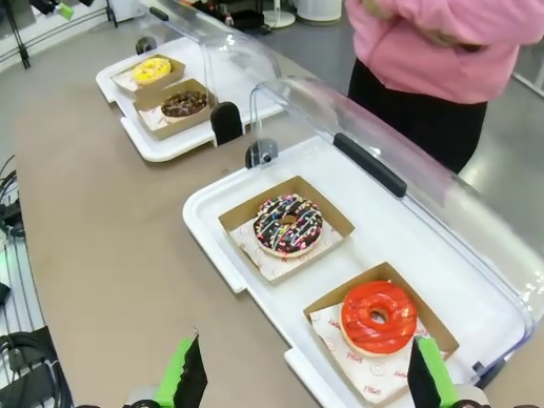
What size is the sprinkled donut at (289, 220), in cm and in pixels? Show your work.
Real size ≈ 8.8 cm
Opposite edges: (258, 211), (316, 240)
Size in the image = √((316 − 258)² + (240 − 211)²) = 65 px
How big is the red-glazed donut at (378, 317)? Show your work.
Real size ≈ 9.0 cm
Opposite edges: (341, 318), (417, 318)
Size in the image = 417 − 341 = 76 px
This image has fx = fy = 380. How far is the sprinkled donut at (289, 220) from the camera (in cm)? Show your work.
Distance from the camera = focal length × real size / size in the image = 380 × 8.8 / 65 = 51.4 cm
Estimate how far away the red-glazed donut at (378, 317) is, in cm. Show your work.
Distance from the camera = focal length × real size / size in the image = 380 × 9.0 / 76 = 45.0 cm
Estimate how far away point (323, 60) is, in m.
2.646
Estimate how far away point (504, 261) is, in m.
0.300
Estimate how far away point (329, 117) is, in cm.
39.7
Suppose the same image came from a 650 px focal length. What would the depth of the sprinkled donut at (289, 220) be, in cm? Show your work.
Distance from the camera = focal length × real size / size in the image = 650 × 8.8 / 65 = 88.0 cm
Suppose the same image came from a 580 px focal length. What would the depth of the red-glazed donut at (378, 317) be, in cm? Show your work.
Distance from the camera = focal length × real size / size in the image = 580 × 9.0 / 76 = 68.7 cm
